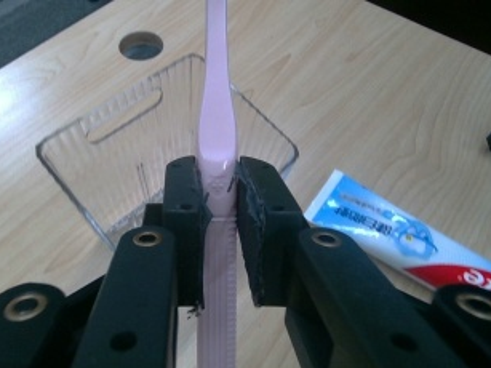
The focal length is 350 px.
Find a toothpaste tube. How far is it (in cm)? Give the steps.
Pixel: (349, 210)
Edge pixels: (411, 278), (437, 230)
Apparent size = √((437 - 411)² + (278 - 230)²) = 55 px
Physical size ≈ 4.0 cm
Distance = focal length × physical size / apparent size = 350 × 4.0 / 55 = 25.5 cm
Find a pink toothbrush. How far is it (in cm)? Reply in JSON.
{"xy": [216, 135], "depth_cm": 9.6}
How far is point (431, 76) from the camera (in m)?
0.37
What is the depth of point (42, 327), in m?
0.06
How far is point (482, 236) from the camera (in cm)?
28.0
